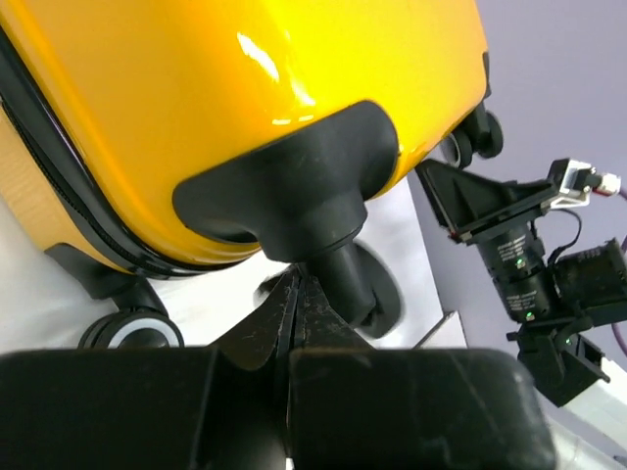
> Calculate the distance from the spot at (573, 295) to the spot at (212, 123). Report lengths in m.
It's about 0.385 m.
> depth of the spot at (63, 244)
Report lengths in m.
It's roughly 0.228 m from the lens.
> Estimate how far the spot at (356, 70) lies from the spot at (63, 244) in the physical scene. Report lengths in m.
Roughly 0.200 m.
